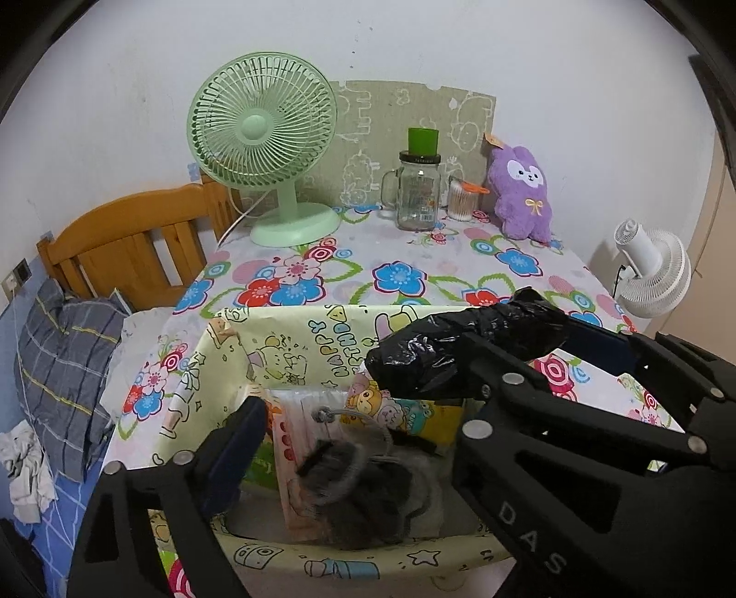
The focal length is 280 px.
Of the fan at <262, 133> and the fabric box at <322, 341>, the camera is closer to the fabric box.
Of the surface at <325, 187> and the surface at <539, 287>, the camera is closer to the surface at <539, 287>.
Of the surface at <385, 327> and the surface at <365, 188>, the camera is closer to the surface at <385, 327>.
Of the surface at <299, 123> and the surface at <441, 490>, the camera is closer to the surface at <441, 490>.
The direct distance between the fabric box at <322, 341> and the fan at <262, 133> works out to 0.294 m.
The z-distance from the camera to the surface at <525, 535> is 0.039 m.
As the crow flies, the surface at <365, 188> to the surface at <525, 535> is 0.637 m.
